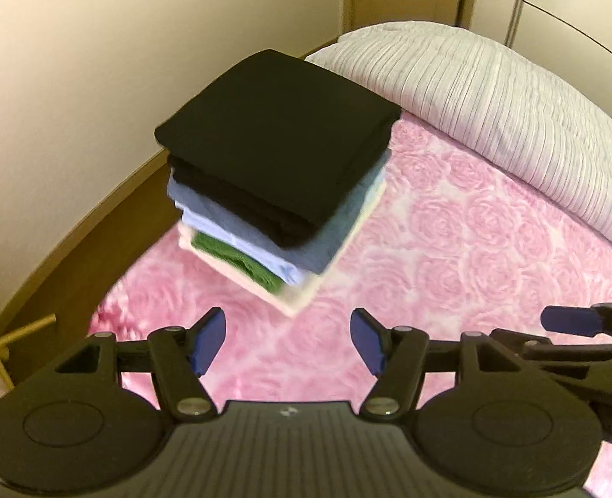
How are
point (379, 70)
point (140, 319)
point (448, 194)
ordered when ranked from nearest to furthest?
1. point (140, 319)
2. point (448, 194)
3. point (379, 70)

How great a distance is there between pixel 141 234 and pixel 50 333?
59.1cm

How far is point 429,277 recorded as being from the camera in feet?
1.609

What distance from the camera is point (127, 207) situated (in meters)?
1.312

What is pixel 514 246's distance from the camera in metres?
0.531

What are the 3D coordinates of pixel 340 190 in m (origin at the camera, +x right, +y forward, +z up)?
(0.036, 0.327, 0.060)

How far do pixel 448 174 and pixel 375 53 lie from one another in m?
0.350

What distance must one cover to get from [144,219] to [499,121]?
134.5 cm

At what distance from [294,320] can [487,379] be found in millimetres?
379

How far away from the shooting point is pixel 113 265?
1.161 meters

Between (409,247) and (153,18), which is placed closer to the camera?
(409,247)

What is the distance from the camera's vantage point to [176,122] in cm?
37.4

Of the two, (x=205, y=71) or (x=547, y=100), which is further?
(x=205, y=71)

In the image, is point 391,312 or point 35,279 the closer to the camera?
point 391,312

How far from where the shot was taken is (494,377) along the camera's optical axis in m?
0.066

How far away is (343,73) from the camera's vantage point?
704 mm

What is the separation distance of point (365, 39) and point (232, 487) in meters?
0.924

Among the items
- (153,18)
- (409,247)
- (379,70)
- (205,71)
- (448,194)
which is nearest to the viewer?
(409,247)

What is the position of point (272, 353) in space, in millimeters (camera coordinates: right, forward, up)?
(-43, 405, -136)

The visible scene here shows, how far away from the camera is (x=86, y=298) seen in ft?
3.515

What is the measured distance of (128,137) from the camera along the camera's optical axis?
120.7 cm

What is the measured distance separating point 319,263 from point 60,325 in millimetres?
1219

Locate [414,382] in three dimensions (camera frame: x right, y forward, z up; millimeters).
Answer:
(27, 72, -33)
